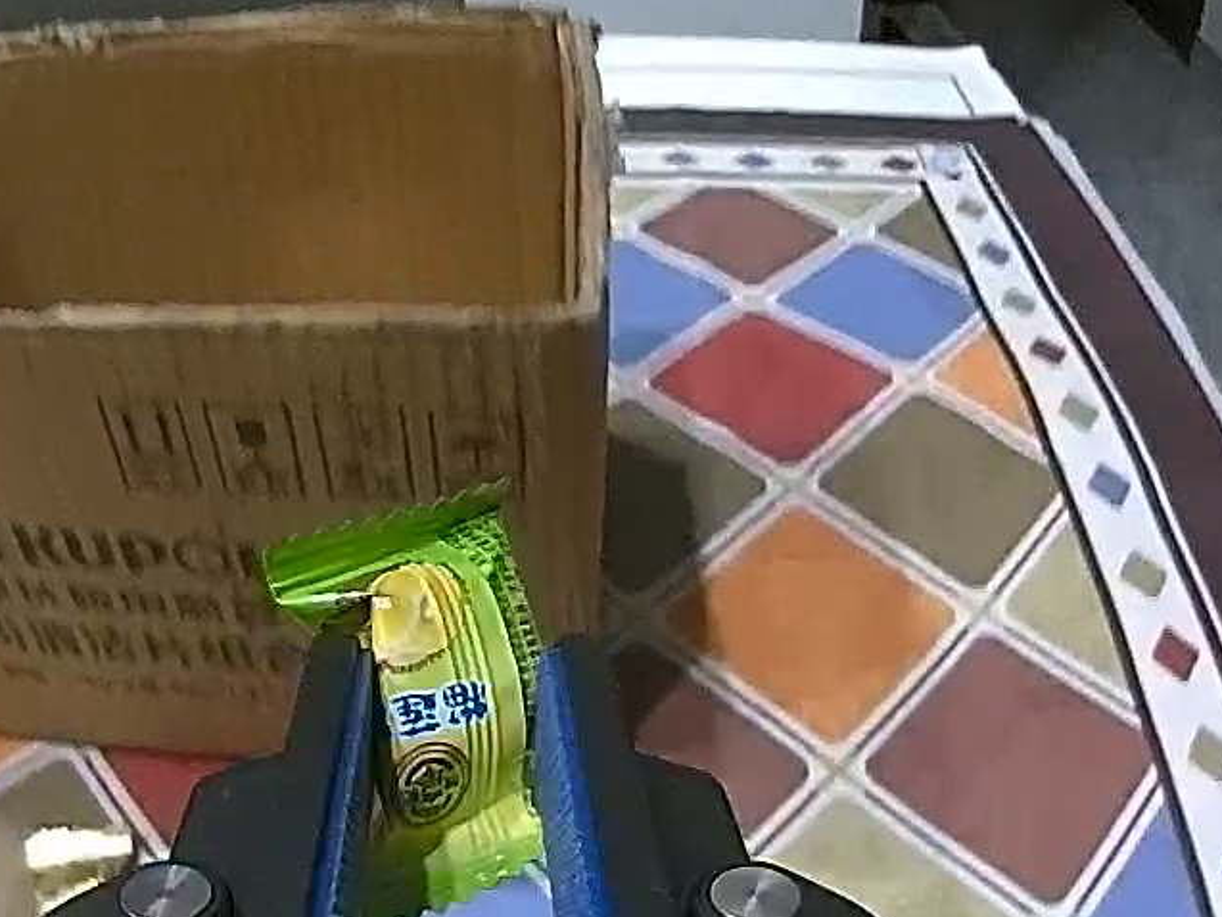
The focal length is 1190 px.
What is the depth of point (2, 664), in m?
0.285
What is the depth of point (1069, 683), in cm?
30.2
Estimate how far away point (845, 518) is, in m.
0.364
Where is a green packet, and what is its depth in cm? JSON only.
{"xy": [440, 601], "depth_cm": 11.4}
